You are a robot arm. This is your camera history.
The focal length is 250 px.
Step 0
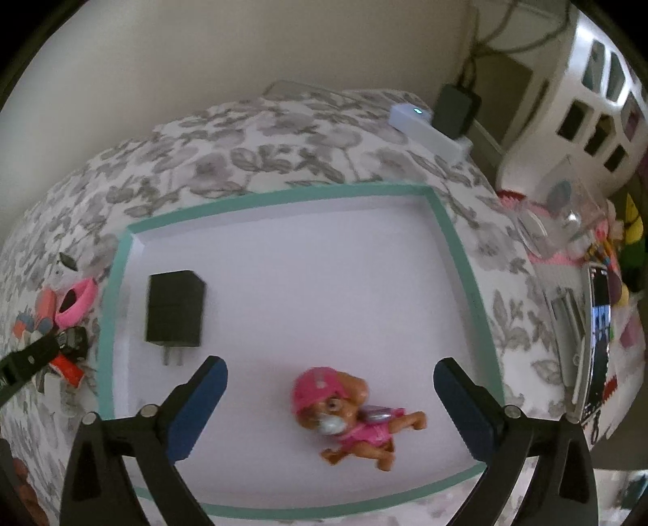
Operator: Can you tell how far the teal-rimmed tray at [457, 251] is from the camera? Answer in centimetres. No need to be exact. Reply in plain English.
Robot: 18 cm or so.
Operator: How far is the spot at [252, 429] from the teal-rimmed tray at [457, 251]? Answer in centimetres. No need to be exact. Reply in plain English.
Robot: I'd say 20 cm.
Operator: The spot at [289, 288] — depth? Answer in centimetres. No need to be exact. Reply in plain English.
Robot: Roughly 18 cm from the viewpoint.
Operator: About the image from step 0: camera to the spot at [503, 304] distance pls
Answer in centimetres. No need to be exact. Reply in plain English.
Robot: About 18 cm from the camera.
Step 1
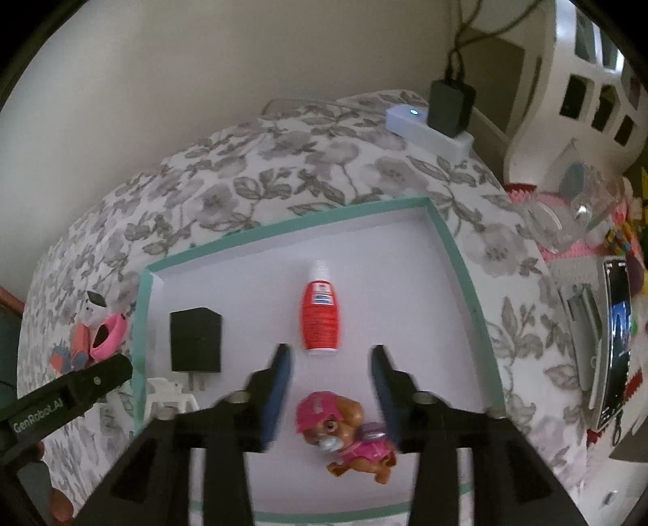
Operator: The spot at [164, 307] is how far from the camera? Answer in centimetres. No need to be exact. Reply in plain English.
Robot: The depth is 22 cm.
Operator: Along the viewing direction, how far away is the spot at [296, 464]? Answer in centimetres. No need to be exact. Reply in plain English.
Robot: The depth is 15 cm.
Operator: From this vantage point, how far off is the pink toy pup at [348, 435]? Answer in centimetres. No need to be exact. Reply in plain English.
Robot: Roughly 13 cm from the viewpoint.
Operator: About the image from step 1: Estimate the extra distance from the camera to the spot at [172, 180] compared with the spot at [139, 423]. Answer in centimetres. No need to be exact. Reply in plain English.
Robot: Around 17 cm, I think.
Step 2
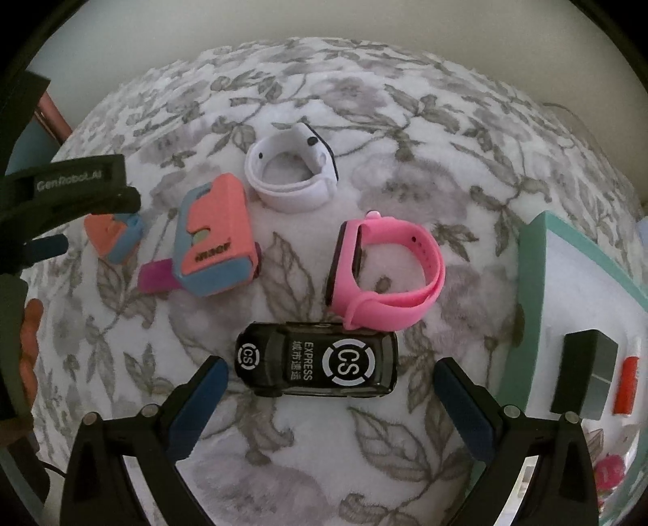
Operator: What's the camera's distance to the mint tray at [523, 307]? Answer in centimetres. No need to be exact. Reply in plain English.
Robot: Estimated at 10 cm.
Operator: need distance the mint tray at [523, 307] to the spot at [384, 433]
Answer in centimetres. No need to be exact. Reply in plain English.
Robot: ~10 cm
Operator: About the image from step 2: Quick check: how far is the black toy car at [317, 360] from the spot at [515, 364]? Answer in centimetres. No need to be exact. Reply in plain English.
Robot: About 10 cm apart.
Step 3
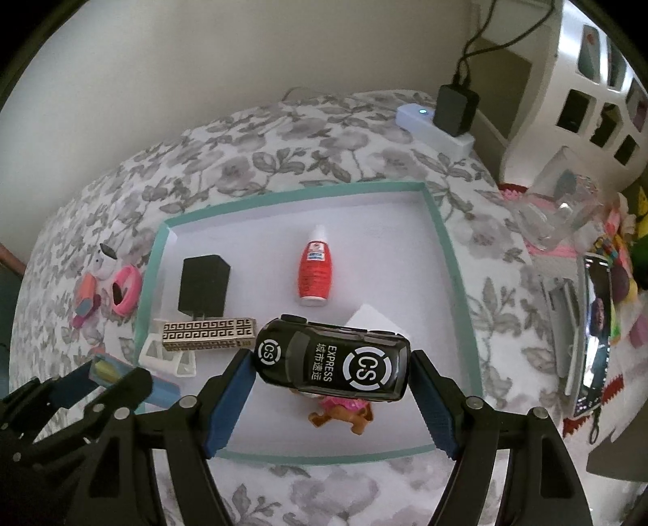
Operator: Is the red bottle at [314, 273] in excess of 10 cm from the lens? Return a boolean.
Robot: true
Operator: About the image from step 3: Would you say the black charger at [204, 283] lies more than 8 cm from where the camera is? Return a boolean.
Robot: true
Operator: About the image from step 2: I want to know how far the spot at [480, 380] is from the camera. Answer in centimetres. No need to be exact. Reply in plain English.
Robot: About 10 cm.
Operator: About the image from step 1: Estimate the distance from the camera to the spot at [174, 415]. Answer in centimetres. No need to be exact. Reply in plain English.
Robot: Its depth is about 6 cm.
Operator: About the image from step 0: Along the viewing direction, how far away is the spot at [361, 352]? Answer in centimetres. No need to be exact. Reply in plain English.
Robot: It's roughly 17 cm from the lens.
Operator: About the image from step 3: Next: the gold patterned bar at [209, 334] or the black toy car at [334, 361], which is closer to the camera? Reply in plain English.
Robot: The black toy car is the nearer one.
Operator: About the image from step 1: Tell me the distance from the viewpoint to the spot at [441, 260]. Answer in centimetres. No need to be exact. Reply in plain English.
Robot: Close to 20 cm.
